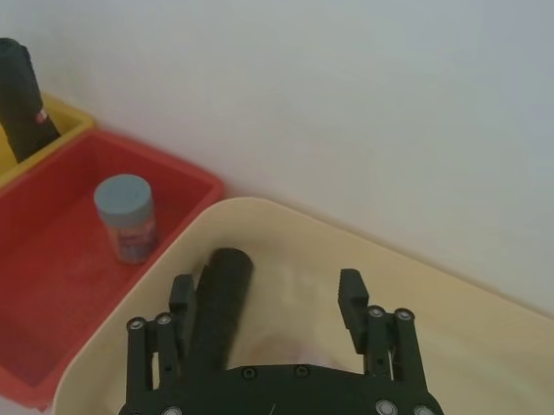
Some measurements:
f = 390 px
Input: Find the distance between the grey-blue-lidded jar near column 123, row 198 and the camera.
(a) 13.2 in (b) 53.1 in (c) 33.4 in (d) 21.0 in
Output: (a)
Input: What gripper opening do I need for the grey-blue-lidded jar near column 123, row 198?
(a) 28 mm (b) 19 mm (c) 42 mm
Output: (c)
